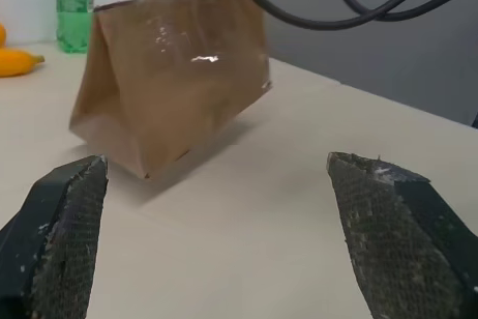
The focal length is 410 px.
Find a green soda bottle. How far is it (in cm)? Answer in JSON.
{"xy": [72, 0], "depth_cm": 65.0}
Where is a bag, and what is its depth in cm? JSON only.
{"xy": [171, 77], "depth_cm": 32.9}
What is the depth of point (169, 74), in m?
0.328
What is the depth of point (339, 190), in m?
0.098
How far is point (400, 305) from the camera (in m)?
0.071
